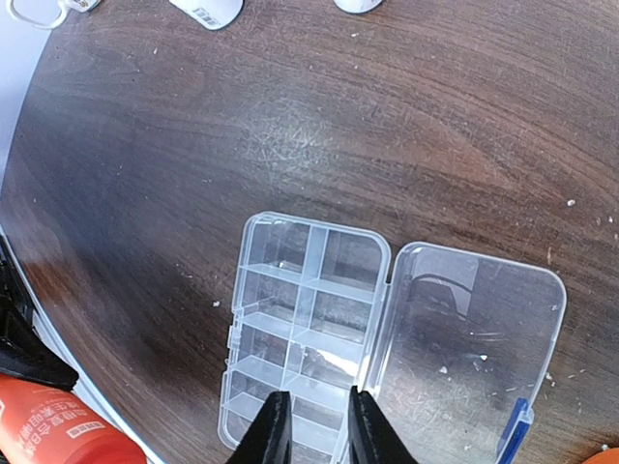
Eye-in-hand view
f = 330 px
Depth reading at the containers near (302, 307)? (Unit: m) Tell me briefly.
Roughly 0.149 meters from the viewpoint.
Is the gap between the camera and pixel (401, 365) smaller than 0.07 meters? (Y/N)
N.
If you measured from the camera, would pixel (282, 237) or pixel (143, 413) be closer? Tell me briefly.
Pixel (282, 237) is closer to the camera.
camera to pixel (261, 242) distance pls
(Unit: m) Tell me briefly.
Pixel (261, 242) sits about 0.158 meters away.
